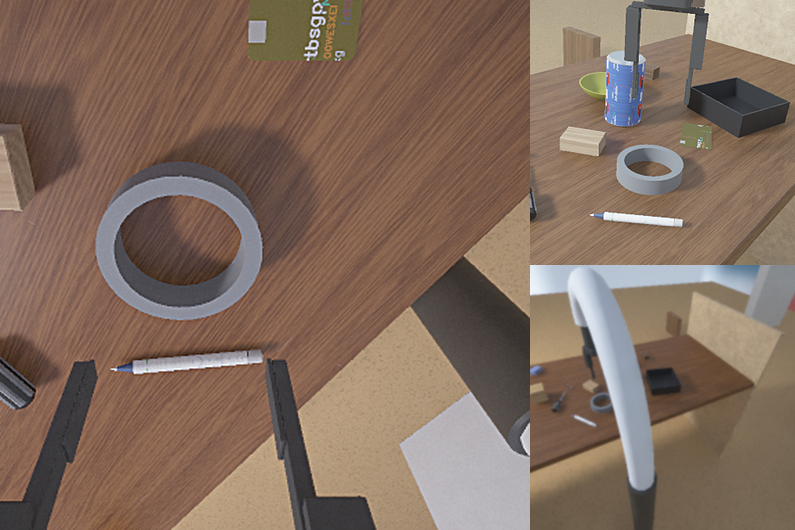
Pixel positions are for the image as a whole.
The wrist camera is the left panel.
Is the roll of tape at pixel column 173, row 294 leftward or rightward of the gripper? Left.
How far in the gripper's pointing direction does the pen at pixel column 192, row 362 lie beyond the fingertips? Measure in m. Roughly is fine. Approx. 0.11 metres.
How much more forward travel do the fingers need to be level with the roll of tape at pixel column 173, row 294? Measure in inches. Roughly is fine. Approx. 4 inches.
